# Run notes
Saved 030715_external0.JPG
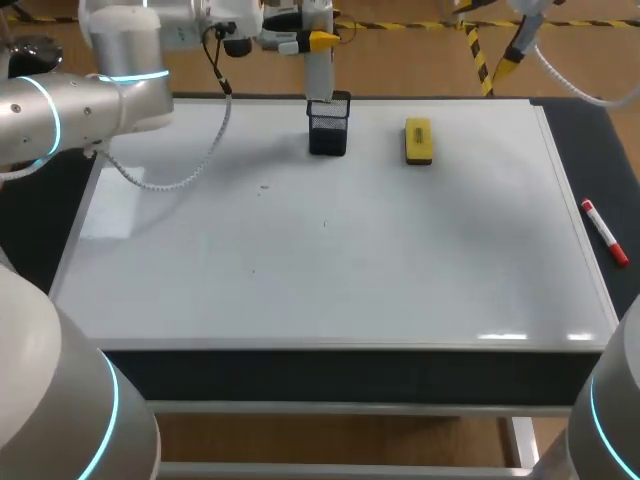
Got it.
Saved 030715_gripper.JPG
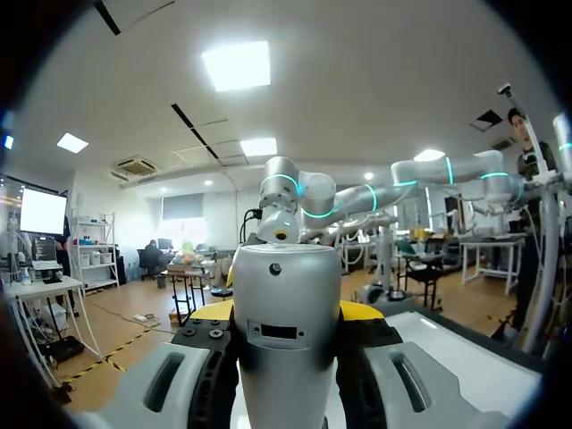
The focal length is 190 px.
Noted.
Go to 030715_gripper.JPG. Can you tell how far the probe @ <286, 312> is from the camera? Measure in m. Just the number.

0.07

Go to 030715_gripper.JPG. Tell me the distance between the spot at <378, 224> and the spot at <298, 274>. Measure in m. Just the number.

2.02

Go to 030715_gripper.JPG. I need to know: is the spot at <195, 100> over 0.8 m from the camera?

yes

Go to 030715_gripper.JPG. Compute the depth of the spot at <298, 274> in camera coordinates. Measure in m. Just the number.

0.07

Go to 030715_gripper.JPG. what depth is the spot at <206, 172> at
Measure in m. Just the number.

3.70

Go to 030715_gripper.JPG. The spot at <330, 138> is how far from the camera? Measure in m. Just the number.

2.94

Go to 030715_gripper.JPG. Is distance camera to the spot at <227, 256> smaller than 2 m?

no

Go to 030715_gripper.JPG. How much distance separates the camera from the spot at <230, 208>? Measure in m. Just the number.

4.75

